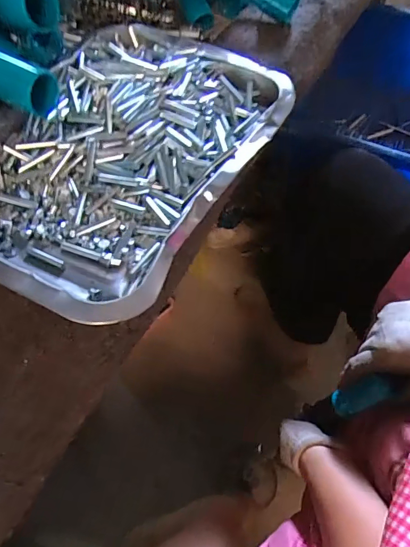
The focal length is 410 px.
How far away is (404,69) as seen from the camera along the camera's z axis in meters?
0.769

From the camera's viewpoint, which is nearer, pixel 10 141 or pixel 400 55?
pixel 10 141

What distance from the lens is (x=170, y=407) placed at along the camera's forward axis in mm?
821

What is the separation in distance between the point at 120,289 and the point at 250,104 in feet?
0.619

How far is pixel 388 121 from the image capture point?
79.8 centimetres

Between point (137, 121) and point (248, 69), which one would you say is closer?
point (137, 121)

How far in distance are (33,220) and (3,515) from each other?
0.574 feet

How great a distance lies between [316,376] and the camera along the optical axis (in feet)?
2.626

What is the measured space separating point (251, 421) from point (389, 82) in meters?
0.690

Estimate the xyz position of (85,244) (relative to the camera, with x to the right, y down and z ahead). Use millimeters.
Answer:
(-76, -18, 267)

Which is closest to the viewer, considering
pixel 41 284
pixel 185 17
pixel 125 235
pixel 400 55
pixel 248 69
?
pixel 41 284

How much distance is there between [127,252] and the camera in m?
0.260

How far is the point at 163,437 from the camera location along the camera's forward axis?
799 millimetres

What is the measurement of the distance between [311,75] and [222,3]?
0.416 feet

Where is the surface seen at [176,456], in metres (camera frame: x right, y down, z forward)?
(-0.056, 0.358, 0.785)

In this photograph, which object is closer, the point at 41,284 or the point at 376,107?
the point at 41,284

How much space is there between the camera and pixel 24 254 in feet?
0.870

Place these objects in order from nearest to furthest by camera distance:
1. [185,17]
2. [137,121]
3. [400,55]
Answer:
[137,121], [185,17], [400,55]

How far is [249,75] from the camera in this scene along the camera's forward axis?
0.339 meters

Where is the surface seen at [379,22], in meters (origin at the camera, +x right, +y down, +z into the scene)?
(0.288, -0.410, 0.703)

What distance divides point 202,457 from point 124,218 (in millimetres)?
647

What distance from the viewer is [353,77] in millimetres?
755

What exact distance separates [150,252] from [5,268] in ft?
0.265
